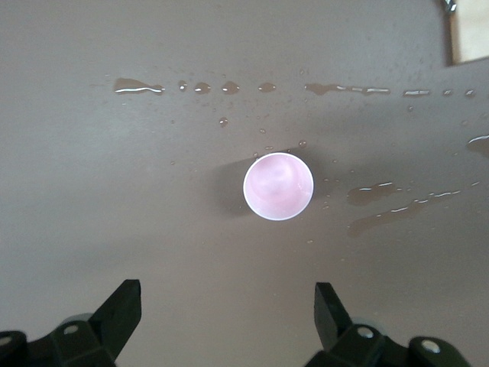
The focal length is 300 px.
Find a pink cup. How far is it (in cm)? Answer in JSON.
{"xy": [279, 183], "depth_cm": 39.9}
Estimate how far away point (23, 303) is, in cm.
44.6
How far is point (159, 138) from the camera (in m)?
0.395
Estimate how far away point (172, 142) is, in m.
0.396
